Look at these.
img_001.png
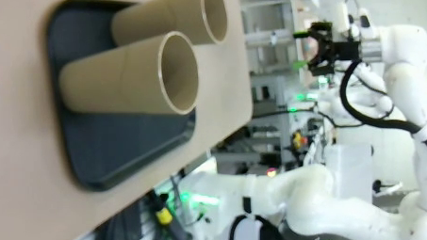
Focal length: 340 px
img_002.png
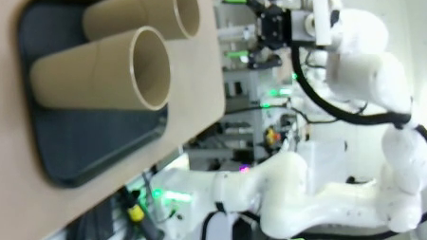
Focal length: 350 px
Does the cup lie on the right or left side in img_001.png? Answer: Left.
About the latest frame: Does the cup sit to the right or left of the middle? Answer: Left.
